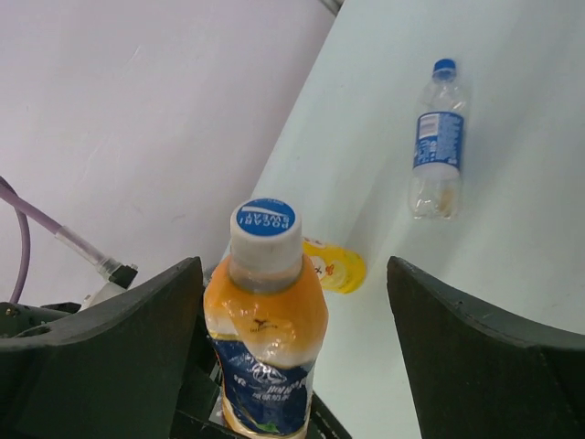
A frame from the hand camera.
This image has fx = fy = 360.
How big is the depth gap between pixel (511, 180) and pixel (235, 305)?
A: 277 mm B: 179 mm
A: 277 mm
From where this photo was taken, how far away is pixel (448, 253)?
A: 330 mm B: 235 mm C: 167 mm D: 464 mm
D: 464 mm
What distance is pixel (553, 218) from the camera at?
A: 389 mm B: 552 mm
A: 389 mm
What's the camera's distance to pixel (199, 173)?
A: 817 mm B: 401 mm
A: 817 mm
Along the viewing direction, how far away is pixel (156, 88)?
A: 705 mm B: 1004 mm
A: 705 mm
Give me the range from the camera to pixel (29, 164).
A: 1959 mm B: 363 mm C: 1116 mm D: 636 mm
D: 636 mm
